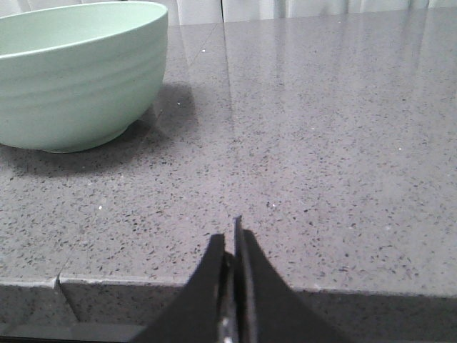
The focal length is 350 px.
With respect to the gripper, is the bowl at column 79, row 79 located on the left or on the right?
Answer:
Left.
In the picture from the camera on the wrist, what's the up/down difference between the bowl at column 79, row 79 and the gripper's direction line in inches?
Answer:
Up by 1.6 in.
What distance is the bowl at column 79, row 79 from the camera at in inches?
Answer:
9.0 in.
